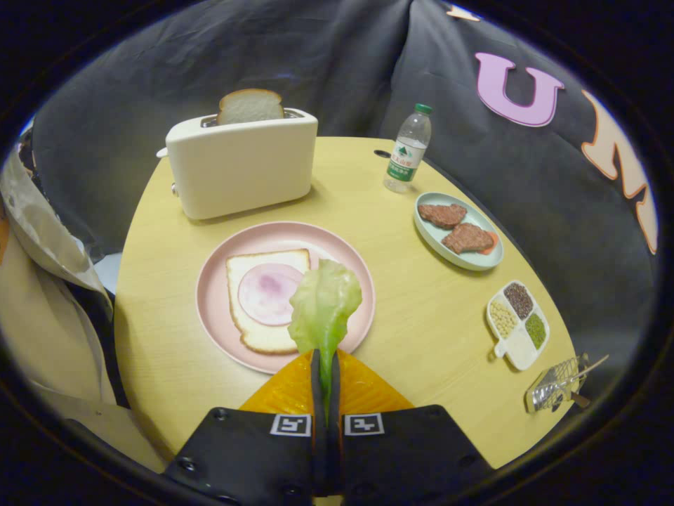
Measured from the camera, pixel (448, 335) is 27 cm away.
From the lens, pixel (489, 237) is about 38 cm away.
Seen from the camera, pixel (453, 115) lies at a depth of 52 cm.
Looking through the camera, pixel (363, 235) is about 37 cm away.
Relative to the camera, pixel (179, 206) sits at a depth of 34 cm.
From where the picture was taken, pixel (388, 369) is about 24 cm away.
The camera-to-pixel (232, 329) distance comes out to 22 cm.
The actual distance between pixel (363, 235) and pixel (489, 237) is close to 25 cm.
